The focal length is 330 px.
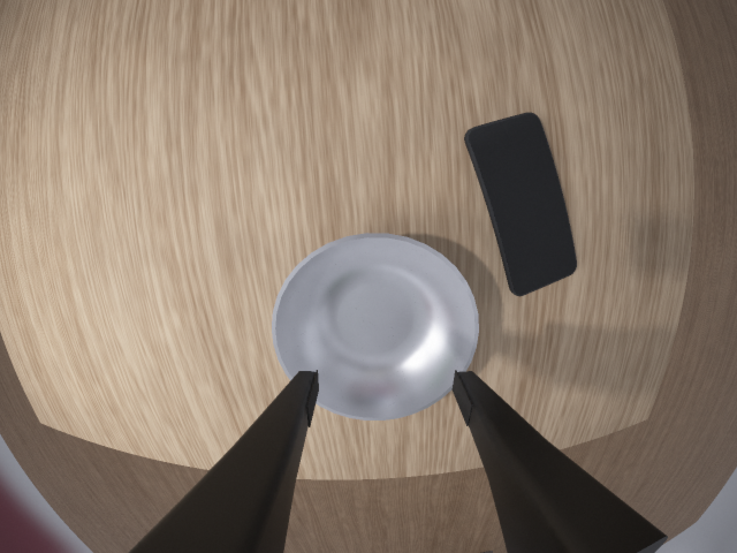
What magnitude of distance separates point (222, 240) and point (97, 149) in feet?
0.584

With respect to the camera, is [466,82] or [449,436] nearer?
[466,82]

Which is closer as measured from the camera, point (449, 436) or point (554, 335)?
point (554, 335)

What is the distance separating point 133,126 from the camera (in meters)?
0.222

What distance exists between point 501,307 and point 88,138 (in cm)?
43.3

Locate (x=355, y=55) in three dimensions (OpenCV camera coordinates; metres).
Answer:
(-0.010, -0.169, 0.210)

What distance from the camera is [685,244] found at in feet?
0.792

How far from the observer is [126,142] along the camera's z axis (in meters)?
0.225

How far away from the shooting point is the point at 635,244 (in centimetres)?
24.4

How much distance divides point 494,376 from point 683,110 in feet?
1.199

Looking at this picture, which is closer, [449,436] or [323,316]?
[323,316]

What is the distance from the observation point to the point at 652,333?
270 millimetres

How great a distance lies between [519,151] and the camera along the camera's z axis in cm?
22.0

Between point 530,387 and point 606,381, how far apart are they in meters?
0.107

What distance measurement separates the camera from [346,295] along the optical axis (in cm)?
25.7

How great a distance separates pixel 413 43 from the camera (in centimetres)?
20.6

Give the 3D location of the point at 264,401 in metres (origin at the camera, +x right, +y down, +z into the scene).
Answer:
(-0.102, 0.122, 0.292)
